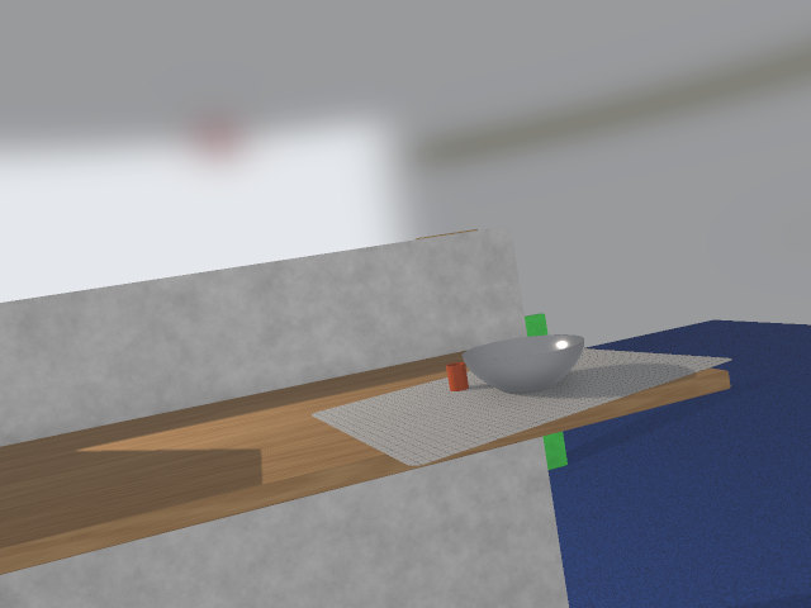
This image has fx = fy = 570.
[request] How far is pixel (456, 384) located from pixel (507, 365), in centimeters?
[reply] 18
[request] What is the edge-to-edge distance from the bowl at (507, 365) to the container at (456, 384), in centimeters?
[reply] 2
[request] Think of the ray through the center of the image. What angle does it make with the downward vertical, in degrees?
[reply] 87
